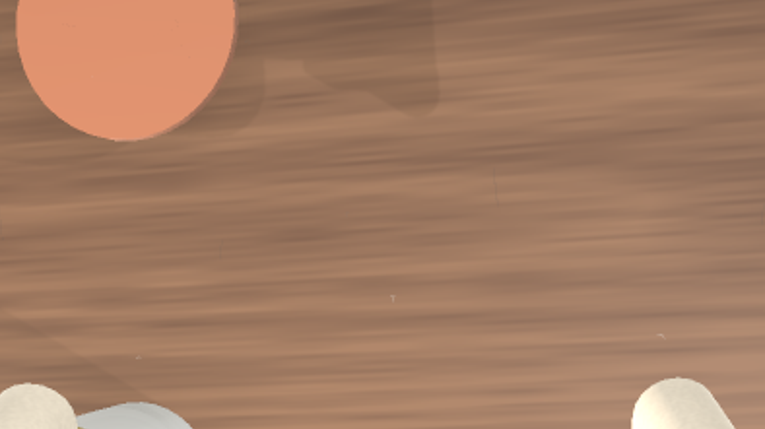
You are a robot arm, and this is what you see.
<question>how do i move the hand so it points straight at the coaster located at (127,22), left/right and up/down
Report lengths in centimeters.</question>
<answer>left: 10, up: 5</answer>
<question>Along the approach vector, what's the offset from the TCP to the coaster located at (127,22)? Report lengths in centimeters. Leave out the unit.</question>
<answer>24</answer>
